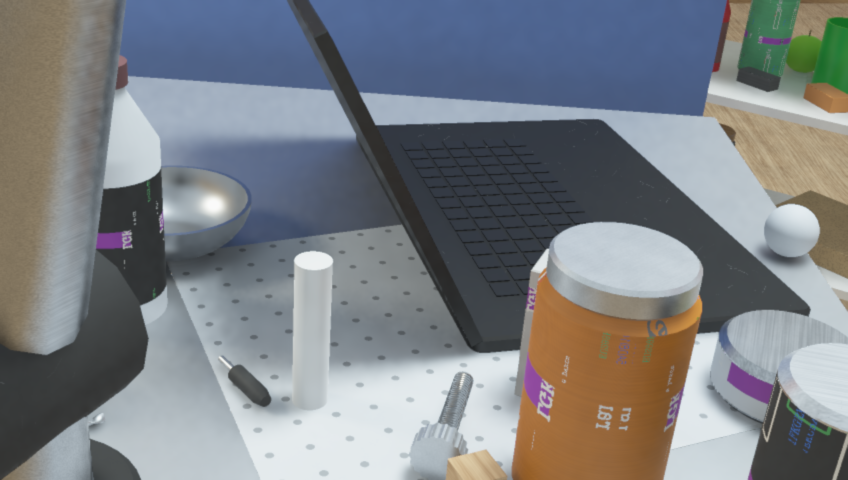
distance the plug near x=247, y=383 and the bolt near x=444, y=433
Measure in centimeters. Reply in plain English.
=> ~12.4 cm
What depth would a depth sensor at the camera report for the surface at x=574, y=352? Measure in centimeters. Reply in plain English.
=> I'd say 46.6 cm.
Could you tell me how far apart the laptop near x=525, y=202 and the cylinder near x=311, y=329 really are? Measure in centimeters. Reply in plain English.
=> My estimate is 30.4 cm.
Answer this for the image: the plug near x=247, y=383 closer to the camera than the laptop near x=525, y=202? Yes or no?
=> yes
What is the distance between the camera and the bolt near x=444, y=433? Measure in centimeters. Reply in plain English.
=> Estimated at 52.7 cm.
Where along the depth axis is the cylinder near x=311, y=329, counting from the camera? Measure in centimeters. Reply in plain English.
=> 55.8 cm or so.
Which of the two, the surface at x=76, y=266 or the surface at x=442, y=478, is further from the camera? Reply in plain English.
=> It's the surface at x=442, y=478.
